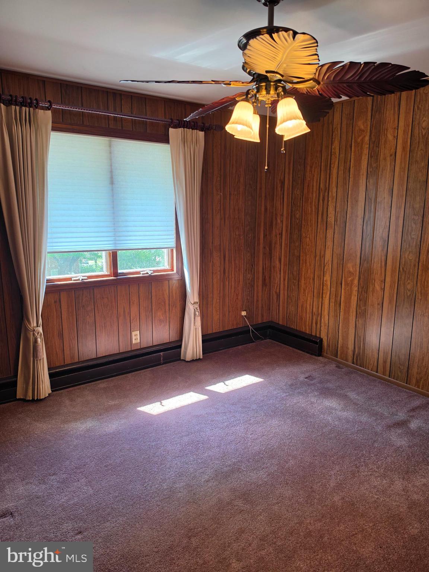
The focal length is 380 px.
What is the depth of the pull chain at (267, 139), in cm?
183.3
